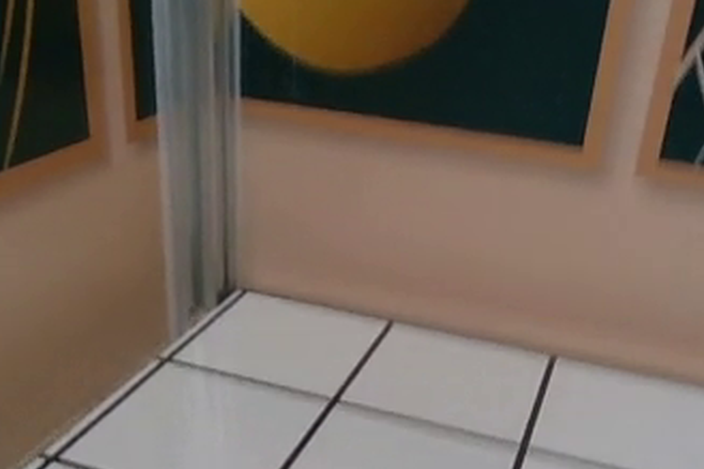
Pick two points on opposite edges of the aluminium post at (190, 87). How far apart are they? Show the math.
True span: about 5.2 cm
Opposite edges: (157, 88), (239, 87)
Span in the image = sqrt((239 - 157)^2 + (88 - 87)^2) = 82 px
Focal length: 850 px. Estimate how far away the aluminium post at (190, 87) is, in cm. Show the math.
Depth = focal length * true span / span in the image = 850 * 5.2 / 82 = 53.9 cm
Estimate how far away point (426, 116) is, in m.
0.505
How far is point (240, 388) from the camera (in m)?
0.450
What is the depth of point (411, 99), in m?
0.504
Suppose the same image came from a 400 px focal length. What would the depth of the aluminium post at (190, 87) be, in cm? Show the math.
Depth = focal length * true span / span in the image = 400 * 5.2 / 82 = 25.4 cm
